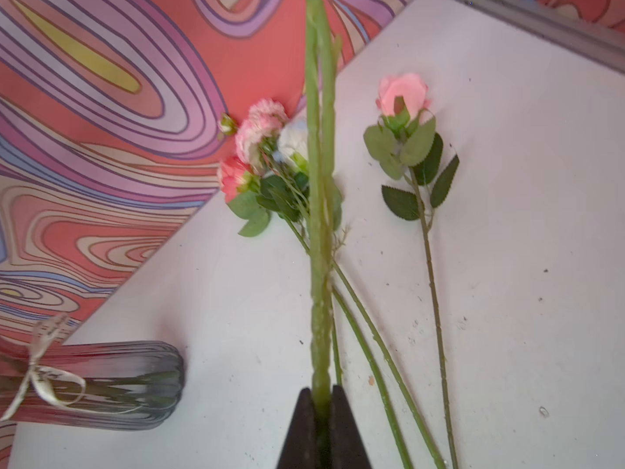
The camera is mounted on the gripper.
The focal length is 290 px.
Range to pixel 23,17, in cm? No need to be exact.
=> 35 centimetres
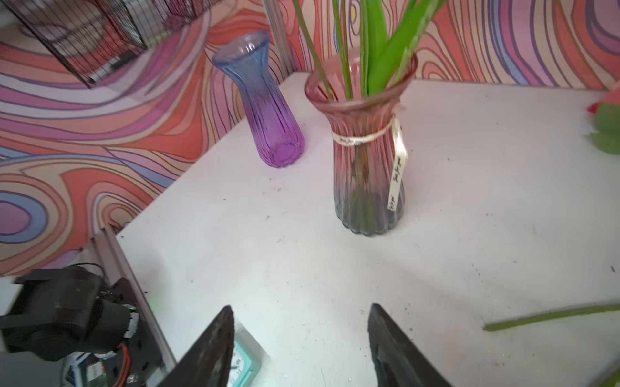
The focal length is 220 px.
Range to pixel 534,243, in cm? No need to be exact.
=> 26 centimetres
